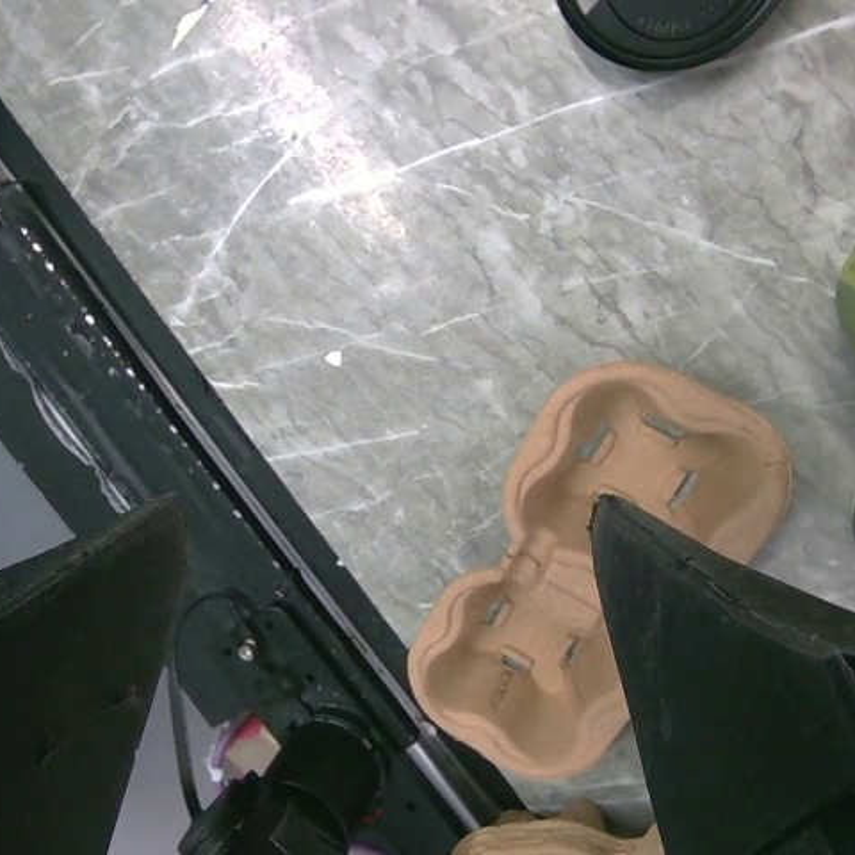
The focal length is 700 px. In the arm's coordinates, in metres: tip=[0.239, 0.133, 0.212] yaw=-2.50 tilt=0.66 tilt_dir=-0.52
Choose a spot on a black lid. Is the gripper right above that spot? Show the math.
Black lid: at (640, 34)
Going straight down, the gripper lands at: (535, 352)
Error right in the picture: about 0.039 m
Error up in the picture: about 0.131 m
Picture right, in the arm's axes = (cos(yaw), sin(yaw)) = (cos(-2.50), sin(-2.50)) = (-0.801, -0.598)
Picture up, in the arm's axes = (-sin(yaw), cos(yaw)) = (0.598, -0.801)
Move = error right * picture right + error up * picture up = 0.039 * (-0.801, -0.598) + 0.131 * (0.598, -0.801) = (0.047, -0.128) m
New position = tip + move = (0.239, 0.133) + (0.047, -0.128) = (0.286, 0.005) m
Distance to move = sqrt(0.047^2 + (-0.128)^2) = 0.136 m
Lined up (within 0.02 m)? 0.136 >= 0.02, so no
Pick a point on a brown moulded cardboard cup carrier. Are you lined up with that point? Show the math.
Brown moulded cardboard cup carrier: at (513, 672)
Going straight down, the gripper lands at: (535, 352)
Error right in the picture: about -0.003 m
Error up in the picture: about -0.173 m
Picture right, in the arm's axes = (cos(yaw), sin(yaw)) = (cos(-2.50), sin(-2.50)) = (-0.801, -0.598)
Picture up, in the arm's axes = (-sin(yaw), cos(yaw)) = (0.598, -0.801)
Move = error right * picture right + error up * picture up = -0.003 * (-0.801, -0.598) + (-0.173) * (0.598, -0.801) = (-0.101, 0.140) m
New position = tip + move = (0.239, 0.133) + (-0.101, 0.140) = (0.138, 0.273) m
Distance to move = sqrt((-0.101)^2 + 0.140^2) = 0.173 m
Lined up (within 0.02 m)? 0.173 >= 0.02, so no
